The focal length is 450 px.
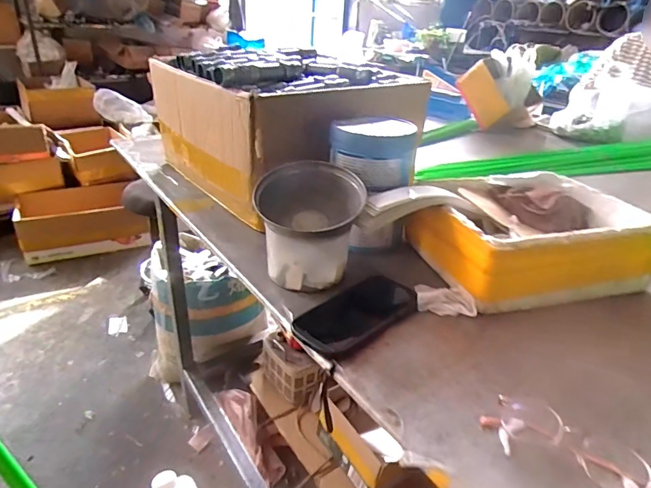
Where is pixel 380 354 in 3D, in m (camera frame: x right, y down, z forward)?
(0.061, 0.122, 0.496)

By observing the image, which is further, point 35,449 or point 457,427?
point 35,449

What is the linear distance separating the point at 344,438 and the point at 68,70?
2284mm

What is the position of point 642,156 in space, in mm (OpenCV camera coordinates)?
(843, -233, 1195)

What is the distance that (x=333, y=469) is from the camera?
1.061m

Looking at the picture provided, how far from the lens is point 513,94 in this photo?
4.455ft

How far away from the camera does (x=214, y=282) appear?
1.280 m

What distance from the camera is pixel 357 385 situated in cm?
45.3

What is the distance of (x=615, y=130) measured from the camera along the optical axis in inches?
51.67

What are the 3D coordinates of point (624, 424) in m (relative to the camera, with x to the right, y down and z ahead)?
(0.282, 0.170, 0.422)

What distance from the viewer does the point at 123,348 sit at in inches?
60.02

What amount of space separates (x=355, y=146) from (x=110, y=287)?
5.189 feet

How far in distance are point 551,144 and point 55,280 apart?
1971mm

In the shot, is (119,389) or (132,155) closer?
(132,155)

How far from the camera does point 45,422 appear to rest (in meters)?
1.300

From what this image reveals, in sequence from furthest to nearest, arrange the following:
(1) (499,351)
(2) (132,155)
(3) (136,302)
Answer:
(3) (136,302) > (2) (132,155) > (1) (499,351)

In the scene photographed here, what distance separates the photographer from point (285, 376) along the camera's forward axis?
125.1 centimetres

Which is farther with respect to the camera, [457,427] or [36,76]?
[36,76]

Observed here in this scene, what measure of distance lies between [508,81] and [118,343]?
1.528 m

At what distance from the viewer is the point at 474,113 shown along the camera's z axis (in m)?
1.407

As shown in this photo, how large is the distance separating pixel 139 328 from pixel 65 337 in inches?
10.03

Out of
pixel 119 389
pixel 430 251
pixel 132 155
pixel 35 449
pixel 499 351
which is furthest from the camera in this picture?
pixel 119 389
